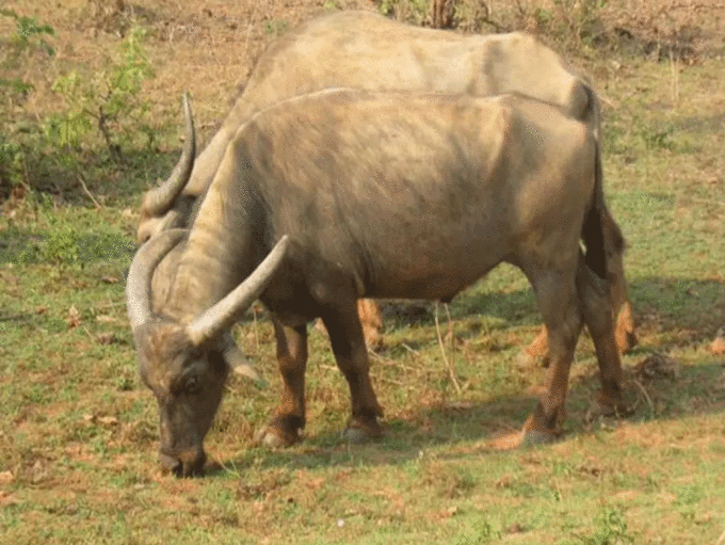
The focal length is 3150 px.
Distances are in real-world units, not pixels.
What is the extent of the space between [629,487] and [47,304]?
600 cm

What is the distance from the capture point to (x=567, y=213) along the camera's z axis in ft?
48.1

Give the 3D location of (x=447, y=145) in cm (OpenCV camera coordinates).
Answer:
(39, -59, 1462)

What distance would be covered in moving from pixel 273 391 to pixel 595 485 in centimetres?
325

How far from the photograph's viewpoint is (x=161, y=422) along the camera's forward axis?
44.7ft

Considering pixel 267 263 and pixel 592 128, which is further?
pixel 592 128

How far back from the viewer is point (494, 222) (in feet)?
47.9

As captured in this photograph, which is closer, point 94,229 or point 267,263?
point 267,263

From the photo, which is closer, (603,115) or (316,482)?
(316,482)

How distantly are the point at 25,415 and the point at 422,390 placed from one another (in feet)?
7.03

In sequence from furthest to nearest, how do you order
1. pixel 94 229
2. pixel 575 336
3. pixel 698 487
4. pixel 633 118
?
1. pixel 633 118
2. pixel 94 229
3. pixel 575 336
4. pixel 698 487

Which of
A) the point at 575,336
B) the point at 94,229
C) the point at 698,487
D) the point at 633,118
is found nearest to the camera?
the point at 698,487

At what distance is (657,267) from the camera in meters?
19.9

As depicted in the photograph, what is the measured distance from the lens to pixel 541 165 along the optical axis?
47.7 feet

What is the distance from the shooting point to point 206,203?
14.4 metres

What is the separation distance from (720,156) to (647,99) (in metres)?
2.52

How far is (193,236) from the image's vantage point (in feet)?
46.9

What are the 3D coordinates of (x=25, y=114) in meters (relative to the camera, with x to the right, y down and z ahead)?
(-2.62, -1.22, 24.44)

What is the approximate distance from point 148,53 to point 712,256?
8.28 metres

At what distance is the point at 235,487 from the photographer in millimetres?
13422

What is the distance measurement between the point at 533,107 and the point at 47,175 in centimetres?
838

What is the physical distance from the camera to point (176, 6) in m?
29.9

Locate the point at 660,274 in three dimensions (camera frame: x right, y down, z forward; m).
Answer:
(1.86, 0.01, 19.69)
